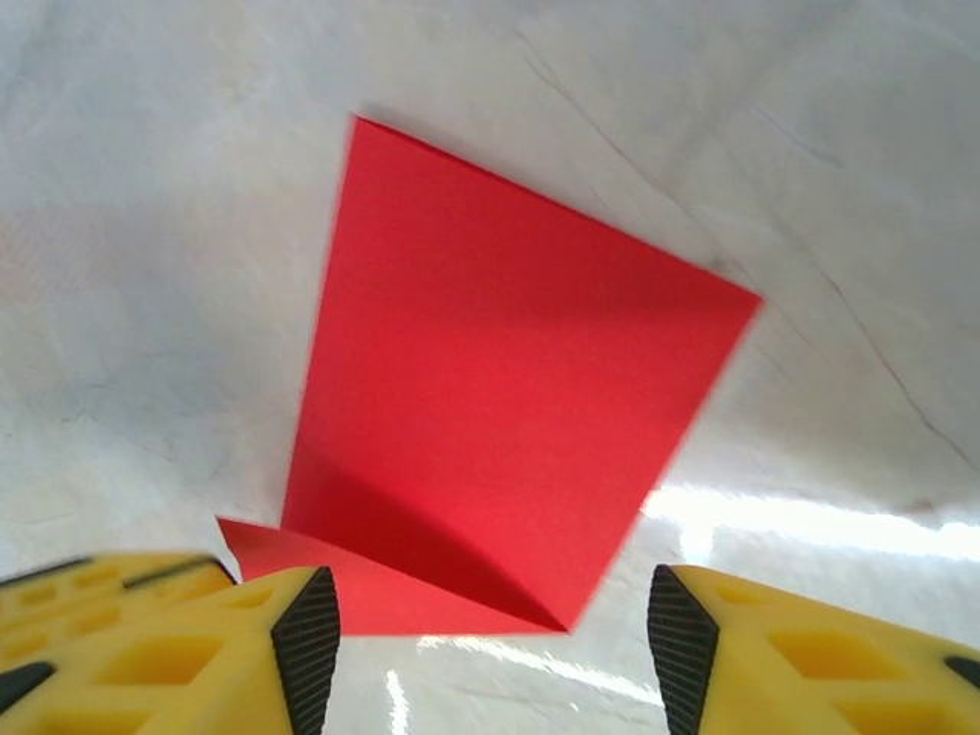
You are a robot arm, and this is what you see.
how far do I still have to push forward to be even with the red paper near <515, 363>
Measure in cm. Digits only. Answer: 5.6
